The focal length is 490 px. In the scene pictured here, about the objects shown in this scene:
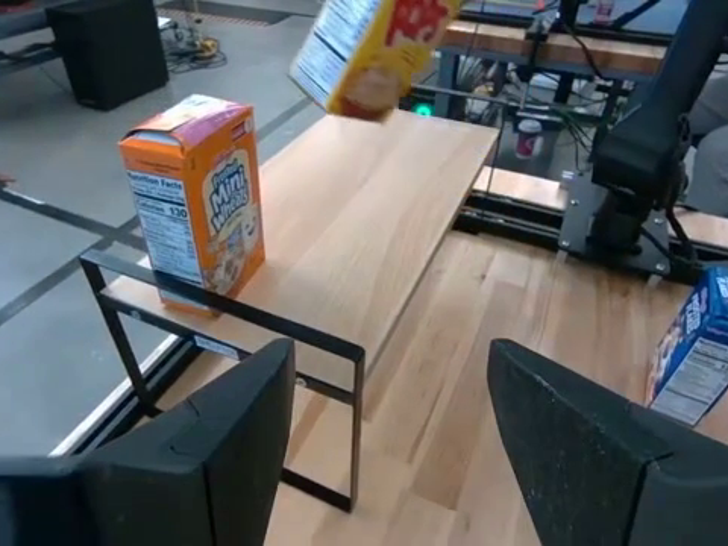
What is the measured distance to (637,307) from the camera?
0.563 m

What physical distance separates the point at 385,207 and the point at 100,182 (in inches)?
95.42

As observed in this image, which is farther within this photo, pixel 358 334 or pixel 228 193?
pixel 358 334

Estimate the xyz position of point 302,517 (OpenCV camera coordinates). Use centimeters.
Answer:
(-4.7, 18.6, 36.8)

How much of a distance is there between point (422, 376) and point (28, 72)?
4.210 meters

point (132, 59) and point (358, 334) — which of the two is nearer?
point (358, 334)

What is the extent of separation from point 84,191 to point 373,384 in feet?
7.752

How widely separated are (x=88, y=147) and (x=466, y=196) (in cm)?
285.3

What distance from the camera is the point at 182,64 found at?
12.468 ft

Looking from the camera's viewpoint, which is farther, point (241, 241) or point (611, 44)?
point (611, 44)

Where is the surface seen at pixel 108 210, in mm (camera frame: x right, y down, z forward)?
(-1174, -289, 2222)

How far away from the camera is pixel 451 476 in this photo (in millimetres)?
398

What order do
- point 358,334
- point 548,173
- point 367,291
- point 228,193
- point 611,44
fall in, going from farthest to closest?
point 548,173 > point 611,44 > point 367,291 > point 358,334 > point 228,193

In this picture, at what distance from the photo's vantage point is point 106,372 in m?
1.502

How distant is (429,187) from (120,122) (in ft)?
10.076

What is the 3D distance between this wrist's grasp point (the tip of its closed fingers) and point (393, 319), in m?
0.219

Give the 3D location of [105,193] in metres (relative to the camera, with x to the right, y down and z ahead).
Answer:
(-1.251, -0.385, 2.340)

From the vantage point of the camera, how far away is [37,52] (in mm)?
2980

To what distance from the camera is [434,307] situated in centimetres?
55.2

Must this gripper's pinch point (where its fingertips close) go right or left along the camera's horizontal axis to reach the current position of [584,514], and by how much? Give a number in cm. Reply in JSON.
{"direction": "right", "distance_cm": 2.4}

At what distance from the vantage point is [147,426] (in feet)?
0.213

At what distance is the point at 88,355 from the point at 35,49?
8.232 ft

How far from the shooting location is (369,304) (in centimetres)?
33.8

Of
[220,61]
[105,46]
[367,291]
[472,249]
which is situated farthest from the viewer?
[220,61]

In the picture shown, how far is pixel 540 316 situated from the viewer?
1.793ft

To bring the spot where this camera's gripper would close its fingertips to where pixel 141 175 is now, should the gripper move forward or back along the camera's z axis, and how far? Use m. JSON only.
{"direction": "forward", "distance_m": 0.147}

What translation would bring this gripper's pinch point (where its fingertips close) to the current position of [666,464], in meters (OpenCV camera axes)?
(0.027, 0.002, -0.052)
